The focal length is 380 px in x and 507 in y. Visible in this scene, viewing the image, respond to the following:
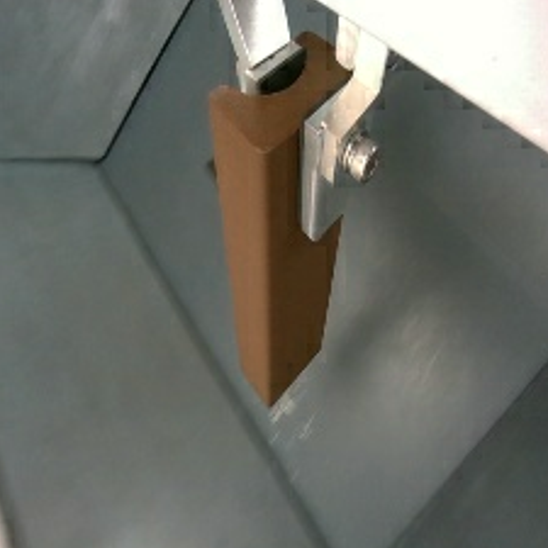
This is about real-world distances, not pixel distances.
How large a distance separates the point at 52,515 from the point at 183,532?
0.374 ft

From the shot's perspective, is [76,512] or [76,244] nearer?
[76,512]

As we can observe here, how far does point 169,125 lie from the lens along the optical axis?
488 millimetres

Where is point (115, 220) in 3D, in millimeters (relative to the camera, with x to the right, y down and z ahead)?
(-205, -52, 493)

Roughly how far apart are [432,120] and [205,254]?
0.263 metres

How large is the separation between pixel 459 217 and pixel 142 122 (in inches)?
15.80

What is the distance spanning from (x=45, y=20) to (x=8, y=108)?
100 mm

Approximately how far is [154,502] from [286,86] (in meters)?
0.319

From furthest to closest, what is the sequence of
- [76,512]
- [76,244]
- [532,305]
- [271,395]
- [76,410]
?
[76,244] > [76,410] > [76,512] > [532,305] > [271,395]

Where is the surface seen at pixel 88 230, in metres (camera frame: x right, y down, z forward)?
(-0.234, -0.042, 0.480)

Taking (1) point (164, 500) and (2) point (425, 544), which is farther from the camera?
(1) point (164, 500)

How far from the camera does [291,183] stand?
13.3cm

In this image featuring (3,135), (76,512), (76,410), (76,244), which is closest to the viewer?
(76,512)

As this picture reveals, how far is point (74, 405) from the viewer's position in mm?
379

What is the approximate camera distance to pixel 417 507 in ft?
1.070

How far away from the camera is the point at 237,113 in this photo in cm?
12.5

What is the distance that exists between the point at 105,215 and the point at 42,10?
203 mm

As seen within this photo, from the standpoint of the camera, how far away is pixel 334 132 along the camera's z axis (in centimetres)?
11.1

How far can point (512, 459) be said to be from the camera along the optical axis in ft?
0.907

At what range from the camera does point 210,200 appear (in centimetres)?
45.0

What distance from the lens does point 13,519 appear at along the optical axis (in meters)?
0.330

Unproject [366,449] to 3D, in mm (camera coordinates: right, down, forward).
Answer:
(85, 121, 349)

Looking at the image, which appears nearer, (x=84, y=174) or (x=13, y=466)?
(x=13, y=466)
